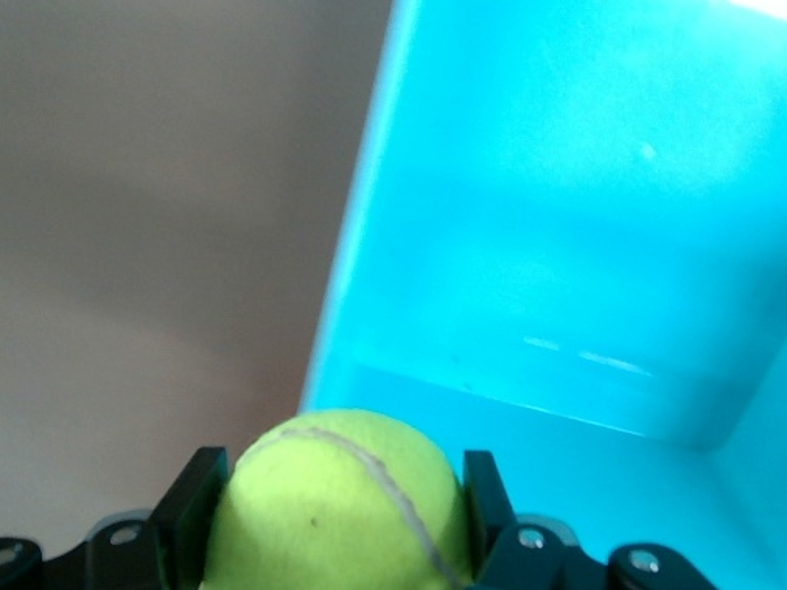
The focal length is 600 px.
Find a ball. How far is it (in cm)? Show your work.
Position in the image: (339, 522)
Edges: (213, 519), (464, 519)
Span in pixels = 464 - 213 = 251 px
Actual span ≈ 5.6 cm
Distance from the camera = focal length · actual span / span in pixels = 600 · 5.6 / 251 = 13.4 cm
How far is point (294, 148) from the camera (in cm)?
28.9
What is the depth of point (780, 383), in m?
0.309
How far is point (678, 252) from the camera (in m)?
0.297
